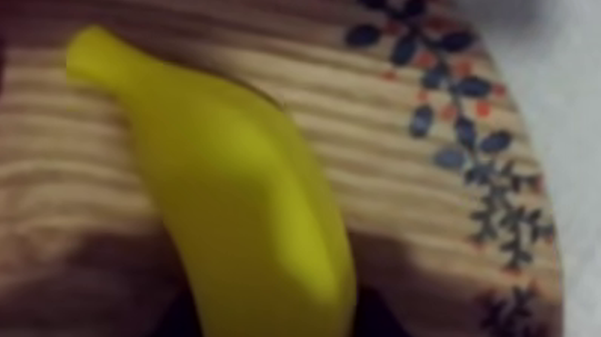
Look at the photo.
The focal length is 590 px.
The distance between the lens and the surface at <30, 3> is 5 inches.
Of the surface at <258, 316> and the surface at <435, 133>, the one nearer the lens is the surface at <258, 316>.
The z-distance from the camera to the surface at <29, 334> is 5 inches.
Looking through the camera, the surface at <417, 236> is about 5 inches away.
